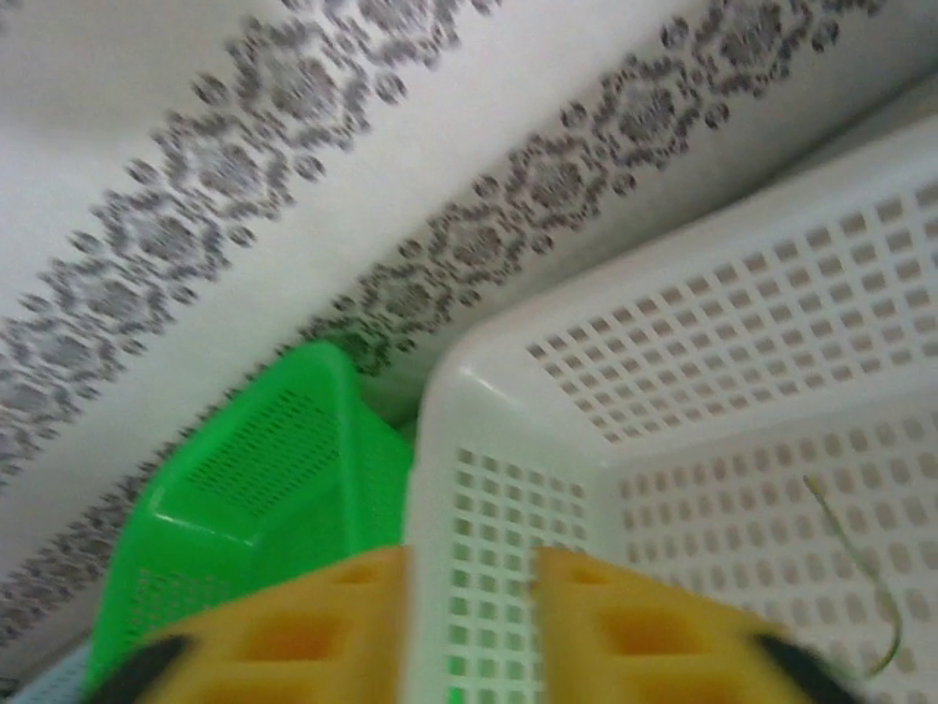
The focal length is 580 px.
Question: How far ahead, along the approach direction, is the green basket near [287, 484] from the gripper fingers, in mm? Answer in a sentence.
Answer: Projected onto the approach axis, the distance from the fingertips to the green basket near [287, 484] comes to 300 millimeters.

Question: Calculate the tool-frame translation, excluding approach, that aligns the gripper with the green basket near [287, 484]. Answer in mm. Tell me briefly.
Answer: You'd move 143 millimeters to the left and 217 millimeters down.

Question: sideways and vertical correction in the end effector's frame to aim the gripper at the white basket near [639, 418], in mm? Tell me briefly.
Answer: You'd move 82 millimeters to the right and 74 millimeters down.

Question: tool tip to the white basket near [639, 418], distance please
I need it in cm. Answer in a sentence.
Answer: The distance from the fingertips to the white basket near [639, 418] is 20.0 centimeters.

